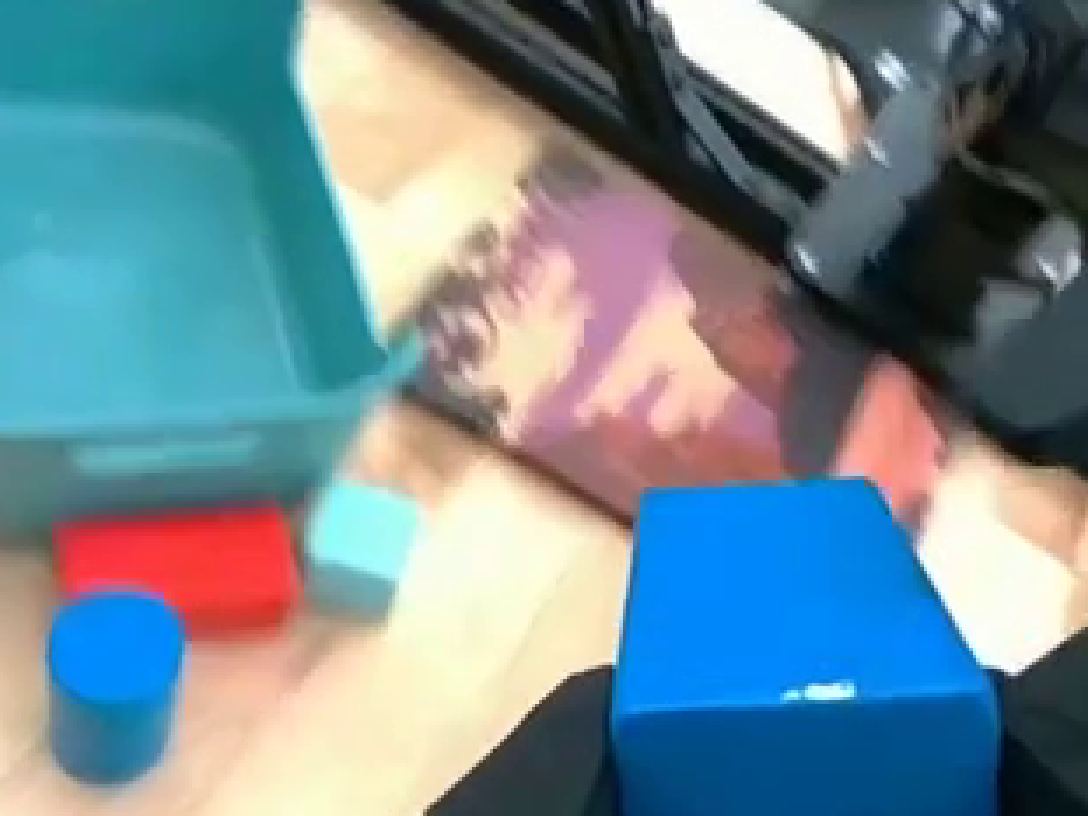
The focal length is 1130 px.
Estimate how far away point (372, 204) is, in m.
0.44
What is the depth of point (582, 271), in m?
0.46
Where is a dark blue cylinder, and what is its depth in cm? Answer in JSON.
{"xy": [120, 632], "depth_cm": 27.7}
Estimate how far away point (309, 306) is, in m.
0.39
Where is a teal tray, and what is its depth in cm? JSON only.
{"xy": [89, 288], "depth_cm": 37.6}
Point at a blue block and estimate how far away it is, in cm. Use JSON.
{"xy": [802, 691], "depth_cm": 8.6}
